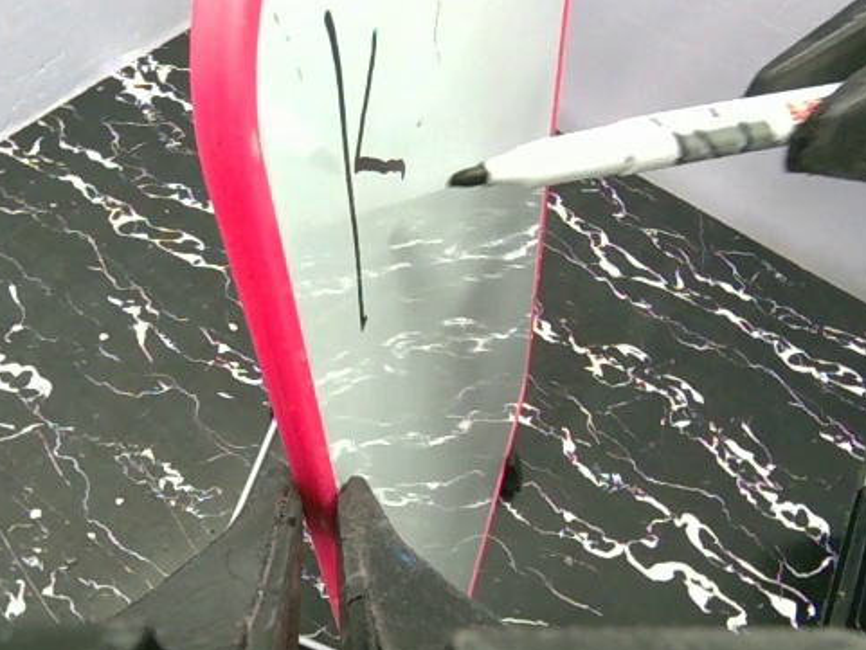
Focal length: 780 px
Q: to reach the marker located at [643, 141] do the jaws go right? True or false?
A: true
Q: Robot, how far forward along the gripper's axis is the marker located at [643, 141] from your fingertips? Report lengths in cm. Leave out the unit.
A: 3.9
